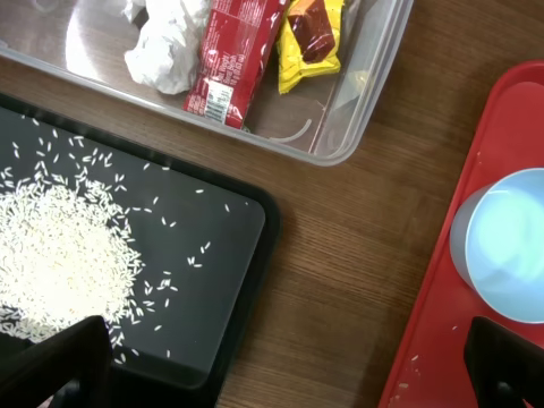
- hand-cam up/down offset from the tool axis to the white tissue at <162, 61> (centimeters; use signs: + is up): 5.1
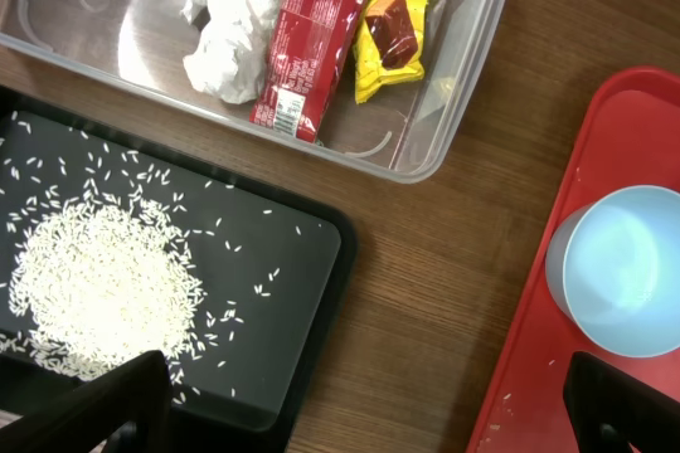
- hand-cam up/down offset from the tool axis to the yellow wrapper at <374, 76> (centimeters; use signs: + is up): 4.3
